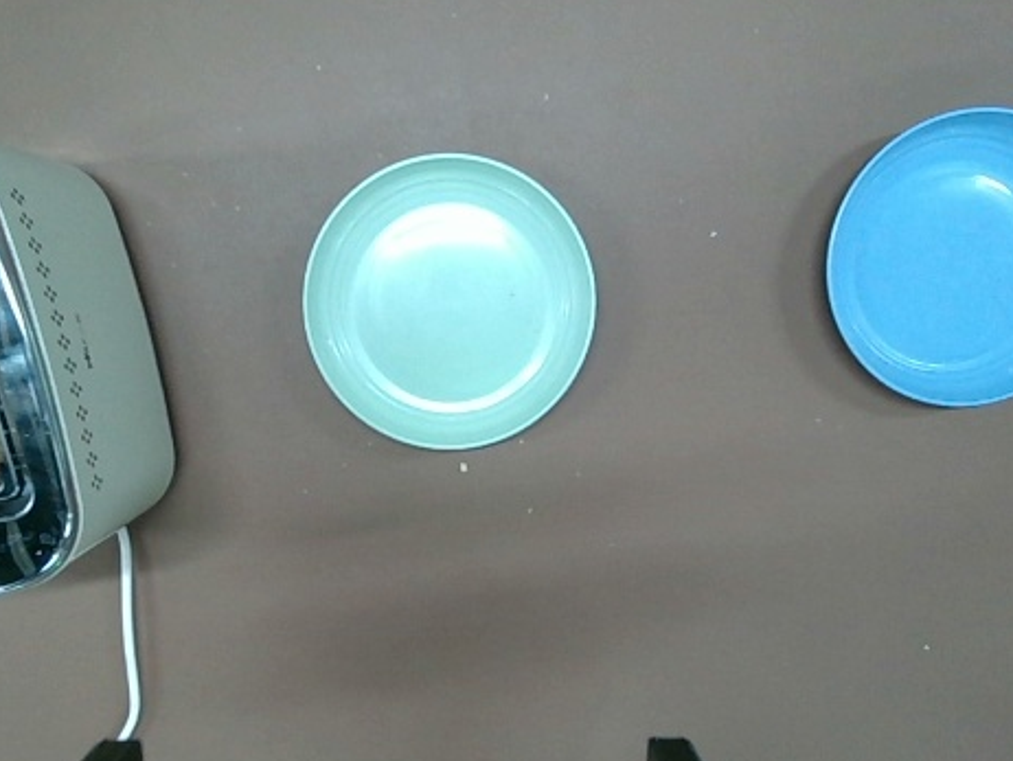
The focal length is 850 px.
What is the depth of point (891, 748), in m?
0.657
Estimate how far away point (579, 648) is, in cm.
64.4
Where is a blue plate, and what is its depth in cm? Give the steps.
Pixel: (972, 253)
Edge pixels: (973, 108), (973, 406)
Apparent span = 406 − 108 = 298 px
Physical span ≈ 19.9 cm
Depth = focal length × physical span / apparent span = 850 × 19.9 / 298 = 56.8 cm
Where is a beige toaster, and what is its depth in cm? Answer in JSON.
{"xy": [84, 336], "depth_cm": 48.7}
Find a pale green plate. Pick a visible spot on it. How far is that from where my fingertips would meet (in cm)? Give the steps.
Where the fingertips would meet: at (398, 755), depth ≈ 16.4 cm
Pale green plate: at (450, 301), depth ≈ 59.0 cm
Forward = object depth − fingertip depth = 59.0 − 16.4 = 42.6 cm
Right of the fingertips ≈ 0.9 cm
Down from the fingertips ≈ -15.5 cm
Straight-line distance = √(forward² + right² + down²) = √(42.6² + 0.9² + (-15.5)²) = 45.3 cm
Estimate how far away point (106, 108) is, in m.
0.578
